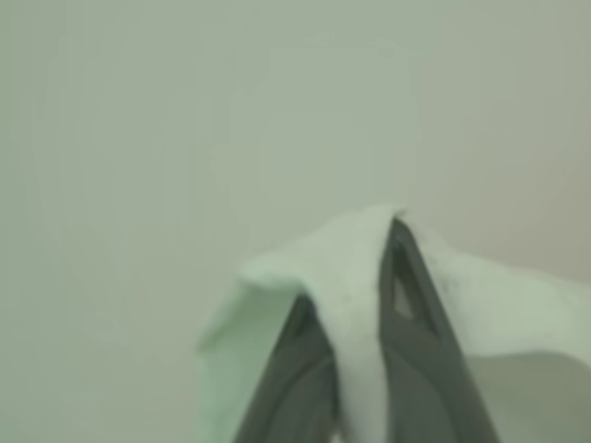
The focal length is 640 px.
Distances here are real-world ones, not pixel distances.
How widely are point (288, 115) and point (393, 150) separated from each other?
38 mm

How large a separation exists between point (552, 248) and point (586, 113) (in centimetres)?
5.1

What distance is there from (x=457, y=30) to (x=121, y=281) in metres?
0.142

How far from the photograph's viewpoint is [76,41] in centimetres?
20.4

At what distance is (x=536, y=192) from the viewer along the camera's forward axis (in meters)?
0.223

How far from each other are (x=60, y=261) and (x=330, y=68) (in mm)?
107

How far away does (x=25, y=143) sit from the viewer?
204 millimetres

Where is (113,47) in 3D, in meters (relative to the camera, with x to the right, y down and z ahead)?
(-0.057, -0.055, 0.206)

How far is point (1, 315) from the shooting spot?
205 millimetres

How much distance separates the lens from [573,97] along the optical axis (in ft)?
0.733

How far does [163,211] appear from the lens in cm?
20.9

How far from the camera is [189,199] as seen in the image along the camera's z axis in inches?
8.27

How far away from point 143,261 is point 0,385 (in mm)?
59

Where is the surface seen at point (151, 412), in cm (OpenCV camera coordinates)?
(-4.7, 6.2, 21.2)

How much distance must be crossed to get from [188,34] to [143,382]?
4.47 inches

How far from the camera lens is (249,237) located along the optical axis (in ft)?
0.699

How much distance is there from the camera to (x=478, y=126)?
0.220 metres

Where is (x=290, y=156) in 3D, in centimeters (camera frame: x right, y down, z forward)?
(-0.1, -2.2, 21.3)
